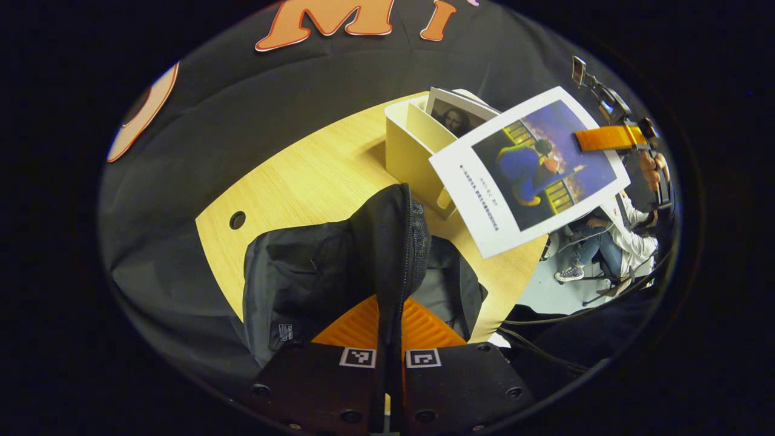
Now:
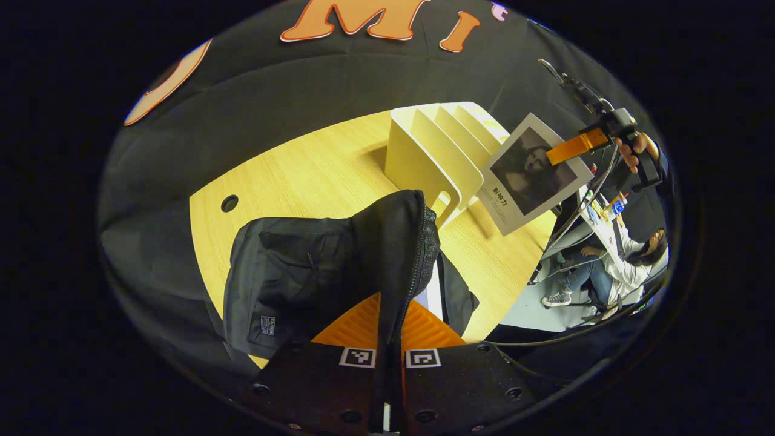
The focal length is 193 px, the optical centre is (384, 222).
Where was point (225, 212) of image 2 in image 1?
[235, 229]
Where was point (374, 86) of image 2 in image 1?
[360, 84]
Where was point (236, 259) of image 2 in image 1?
[249, 273]
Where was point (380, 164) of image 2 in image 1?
[380, 161]
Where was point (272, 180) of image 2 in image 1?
[275, 190]
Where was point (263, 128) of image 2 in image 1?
[257, 140]
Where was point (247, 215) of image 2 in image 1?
[257, 229]
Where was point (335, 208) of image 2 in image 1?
[342, 210]
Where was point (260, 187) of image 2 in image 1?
[264, 199]
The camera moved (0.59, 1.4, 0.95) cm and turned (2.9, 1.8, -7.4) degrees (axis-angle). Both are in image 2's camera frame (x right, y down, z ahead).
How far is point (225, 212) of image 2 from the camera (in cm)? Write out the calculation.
Same point in image 1: (235, 229)
Lens distortion: too large to triangulate
Depth by eye ≈ 38.5 cm
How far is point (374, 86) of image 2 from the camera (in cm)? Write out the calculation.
Same point in image 1: (360, 84)
Lens distortion: too large to triangulate
Depth by eye ≈ 49.5 cm
